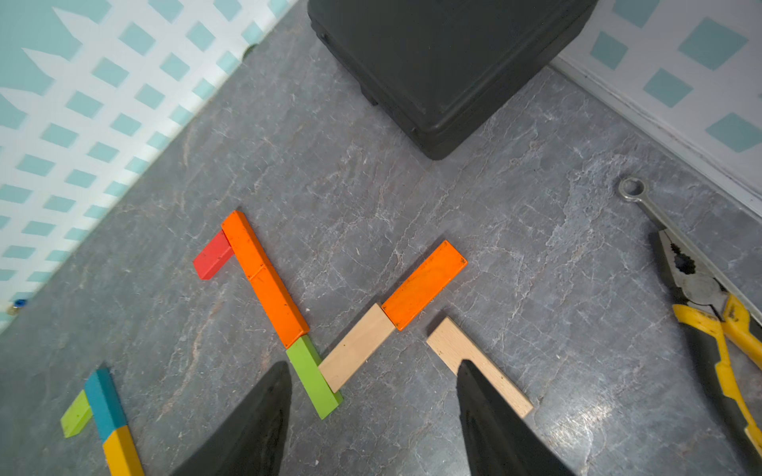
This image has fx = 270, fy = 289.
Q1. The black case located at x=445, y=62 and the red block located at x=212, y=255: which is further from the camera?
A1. red block

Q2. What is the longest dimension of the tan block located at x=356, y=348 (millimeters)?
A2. 91

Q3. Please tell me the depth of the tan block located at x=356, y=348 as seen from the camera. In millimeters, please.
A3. 267

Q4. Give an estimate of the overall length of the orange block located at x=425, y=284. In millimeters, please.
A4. 90

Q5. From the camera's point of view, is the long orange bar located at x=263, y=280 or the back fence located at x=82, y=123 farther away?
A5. back fence

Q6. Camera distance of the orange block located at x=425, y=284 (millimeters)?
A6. 256

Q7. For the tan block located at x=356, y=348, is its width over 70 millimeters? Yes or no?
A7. no

